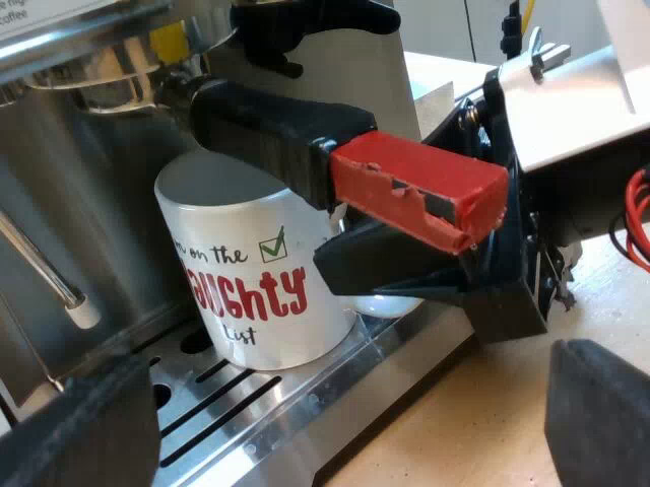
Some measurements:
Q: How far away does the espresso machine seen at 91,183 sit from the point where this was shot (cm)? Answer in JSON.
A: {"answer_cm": 30.7}
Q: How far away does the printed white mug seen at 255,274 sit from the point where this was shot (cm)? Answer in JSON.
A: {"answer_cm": 27.7}
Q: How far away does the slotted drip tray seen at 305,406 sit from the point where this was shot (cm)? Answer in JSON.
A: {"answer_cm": 29.0}
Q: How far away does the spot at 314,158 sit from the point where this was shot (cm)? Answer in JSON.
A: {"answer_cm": 17.3}
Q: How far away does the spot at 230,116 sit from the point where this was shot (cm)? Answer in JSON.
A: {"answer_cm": 20.2}
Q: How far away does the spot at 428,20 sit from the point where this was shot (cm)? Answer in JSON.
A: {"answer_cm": 151.5}
